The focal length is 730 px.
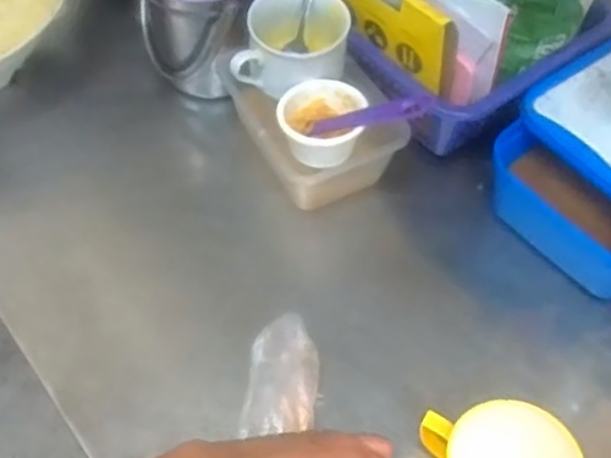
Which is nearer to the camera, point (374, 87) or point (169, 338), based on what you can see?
point (169, 338)

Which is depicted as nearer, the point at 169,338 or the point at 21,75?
the point at 169,338

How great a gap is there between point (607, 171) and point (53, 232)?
466 mm

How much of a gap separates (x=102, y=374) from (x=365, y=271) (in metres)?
0.233

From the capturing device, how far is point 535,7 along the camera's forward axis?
1.995ft

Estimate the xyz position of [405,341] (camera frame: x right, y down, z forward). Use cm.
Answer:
(7.8, 8.9, 57.9)

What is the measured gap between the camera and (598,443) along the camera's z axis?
54.9 centimetres

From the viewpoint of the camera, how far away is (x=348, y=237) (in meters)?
0.636

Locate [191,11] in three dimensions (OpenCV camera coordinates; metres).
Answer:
(-0.104, -0.197, 0.661)

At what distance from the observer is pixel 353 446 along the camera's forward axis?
0.424 m

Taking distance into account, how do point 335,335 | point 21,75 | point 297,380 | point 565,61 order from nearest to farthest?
point 297,380, point 335,335, point 565,61, point 21,75

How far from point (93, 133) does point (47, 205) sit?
101mm

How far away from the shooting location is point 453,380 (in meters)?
0.564

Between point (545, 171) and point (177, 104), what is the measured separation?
1.191 ft

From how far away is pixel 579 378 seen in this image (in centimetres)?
57.7

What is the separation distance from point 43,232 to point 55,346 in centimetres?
11.6

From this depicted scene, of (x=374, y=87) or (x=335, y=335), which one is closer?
(x=335, y=335)

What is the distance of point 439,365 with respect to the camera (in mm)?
570

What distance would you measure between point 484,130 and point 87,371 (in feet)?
1.351

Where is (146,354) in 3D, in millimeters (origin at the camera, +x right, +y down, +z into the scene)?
(-129, 102, 577)

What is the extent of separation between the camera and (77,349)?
577 mm

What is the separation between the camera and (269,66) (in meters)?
0.605

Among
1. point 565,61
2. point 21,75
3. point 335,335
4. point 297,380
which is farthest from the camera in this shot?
point 21,75
